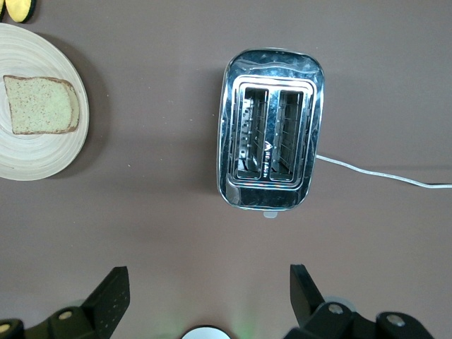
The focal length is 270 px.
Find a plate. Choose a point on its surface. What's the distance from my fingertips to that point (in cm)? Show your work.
Where the fingertips would meet: at (209, 270), depth ≈ 16.4 cm
Plate: at (36, 155), depth ≈ 58.0 cm
Forward = object depth − fingertip depth = 58.0 − 16.4 = 41.6 cm
Right of the fingertips ≈ -39.9 cm
Down from the fingertips ≈ -9.3 cm
Straight-line distance = √(forward² + right² + down²) = √(41.6² + (-39.9)² + (-9.3)²) = 58.4 cm
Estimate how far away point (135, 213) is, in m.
0.633
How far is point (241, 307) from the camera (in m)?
0.694
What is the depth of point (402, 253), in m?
0.665
